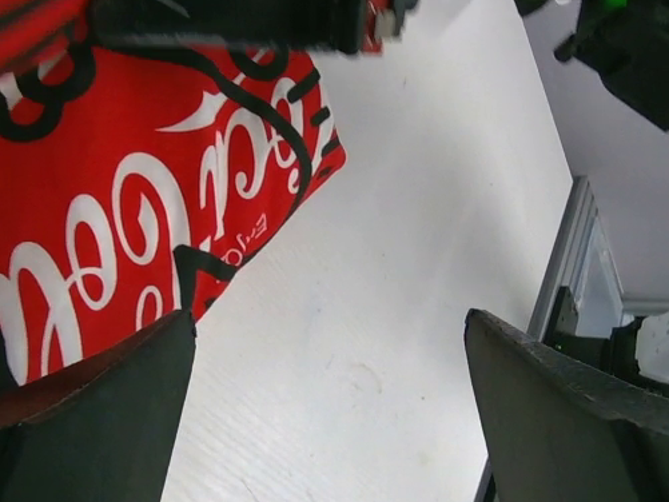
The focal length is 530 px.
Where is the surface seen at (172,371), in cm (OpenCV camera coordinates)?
(-4.0, 3.0, 13.0)

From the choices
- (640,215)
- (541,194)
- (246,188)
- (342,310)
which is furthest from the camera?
(640,215)

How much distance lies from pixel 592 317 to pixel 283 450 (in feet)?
2.135

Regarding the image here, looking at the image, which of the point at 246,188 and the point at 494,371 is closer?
the point at 494,371

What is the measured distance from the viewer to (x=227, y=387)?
286 mm

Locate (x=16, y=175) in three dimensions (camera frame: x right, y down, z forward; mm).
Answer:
(-106, -25, 173)

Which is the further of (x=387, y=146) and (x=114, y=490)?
(x=387, y=146)

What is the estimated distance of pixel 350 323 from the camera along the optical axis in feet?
1.205

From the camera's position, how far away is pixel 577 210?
0.768 metres

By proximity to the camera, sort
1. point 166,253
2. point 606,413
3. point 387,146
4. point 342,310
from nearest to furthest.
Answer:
1. point 606,413
2. point 166,253
3. point 342,310
4. point 387,146

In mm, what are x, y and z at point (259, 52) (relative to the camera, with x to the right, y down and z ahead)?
(-33, -86, 229)

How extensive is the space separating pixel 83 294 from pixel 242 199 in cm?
7.9

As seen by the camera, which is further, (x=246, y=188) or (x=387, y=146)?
(x=387, y=146)

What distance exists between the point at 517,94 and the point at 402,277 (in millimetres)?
321

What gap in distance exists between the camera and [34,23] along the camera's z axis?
0.155 m

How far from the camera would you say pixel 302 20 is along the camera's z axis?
0.184m

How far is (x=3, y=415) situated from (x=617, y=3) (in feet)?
0.771

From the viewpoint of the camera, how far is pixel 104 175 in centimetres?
18.8

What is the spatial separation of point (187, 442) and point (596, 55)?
264 mm

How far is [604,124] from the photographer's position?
2.421 ft

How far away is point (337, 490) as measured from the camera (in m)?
0.352

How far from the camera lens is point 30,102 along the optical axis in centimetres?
17.7

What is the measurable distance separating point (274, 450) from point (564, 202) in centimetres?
57.7
